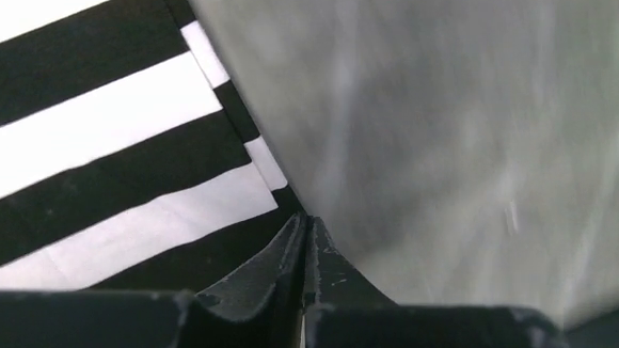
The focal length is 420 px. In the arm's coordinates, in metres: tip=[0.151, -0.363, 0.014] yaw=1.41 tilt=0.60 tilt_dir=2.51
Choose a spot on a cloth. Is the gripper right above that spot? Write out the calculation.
Cloth: at (133, 176)
Where the gripper would land: (304, 220)
Error right in the picture ≈ -0.055 m
Error up in the picture ≈ 0.022 m
Picture right, in the arm's axes = (cos(yaw), sin(yaw)) = (cos(1.41), sin(1.41)) = (0.160, 0.987)
Picture up, in the arm's axes = (-sin(yaw), cos(yaw)) = (-0.987, 0.160)
Move = error right * picture right + error up * picture up = -0.055 * (0.160, 0.987) + 0.022 * (-0.987, 0.160) = (-0.031, -0.051) m
New position = tip + move = (0.151, -0.363) + (-0.031, -0.051) = (0.120, -0.414) m
Length of the move = sqrt((-0.031)^2 + (-0.051)^2) = 0.060 m
Lined up (within 0.02 m)? 0.060 >= 0.02, so no
